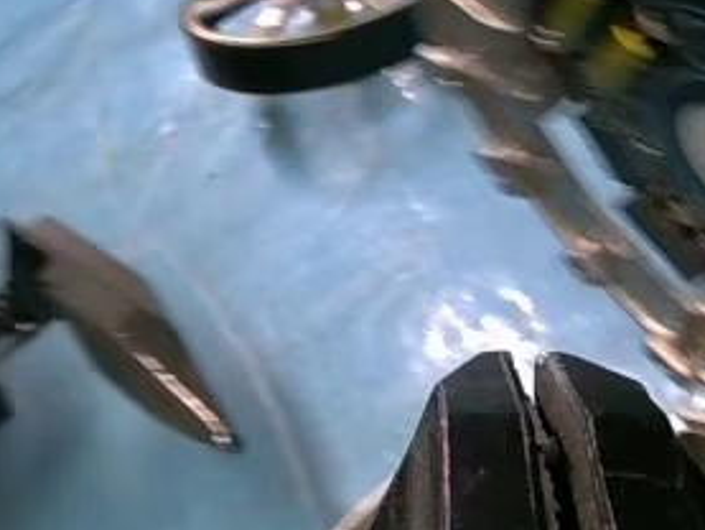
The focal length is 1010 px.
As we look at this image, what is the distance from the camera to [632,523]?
6.6cm

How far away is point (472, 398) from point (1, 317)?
0.155 metres

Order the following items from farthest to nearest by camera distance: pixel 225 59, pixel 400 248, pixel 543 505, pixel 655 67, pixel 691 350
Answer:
pixel 225 59 > pixel 400 248 > pixel 691 350 > pixel 655 67 > pixel 543 505

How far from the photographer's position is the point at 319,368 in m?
0.225

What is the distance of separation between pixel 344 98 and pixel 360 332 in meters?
0.093

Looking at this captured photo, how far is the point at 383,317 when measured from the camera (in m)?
0.226

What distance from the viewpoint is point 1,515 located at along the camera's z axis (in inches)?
9.74

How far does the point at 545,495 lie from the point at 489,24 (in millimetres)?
51

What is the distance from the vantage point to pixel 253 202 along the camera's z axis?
0.282 metres

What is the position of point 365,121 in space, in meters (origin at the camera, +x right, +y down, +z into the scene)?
(0.004, -0.039, 0.281)

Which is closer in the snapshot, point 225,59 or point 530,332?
point 530,332

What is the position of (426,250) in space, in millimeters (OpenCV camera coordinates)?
(17, -3, 233)

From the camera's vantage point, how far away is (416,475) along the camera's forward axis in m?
0.077

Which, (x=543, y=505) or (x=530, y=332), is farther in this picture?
(x=530, y=332)

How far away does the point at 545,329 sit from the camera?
0.654 feet

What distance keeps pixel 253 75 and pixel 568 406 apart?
0.213 m

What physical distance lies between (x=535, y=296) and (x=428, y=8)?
0.356 feet

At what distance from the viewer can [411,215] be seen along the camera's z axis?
0.802ft

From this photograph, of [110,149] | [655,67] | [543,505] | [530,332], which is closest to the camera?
[543,505]

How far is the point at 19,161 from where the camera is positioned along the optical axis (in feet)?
1.260

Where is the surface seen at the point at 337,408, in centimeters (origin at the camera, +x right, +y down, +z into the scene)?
(-0.3, 3.1, 21.4)
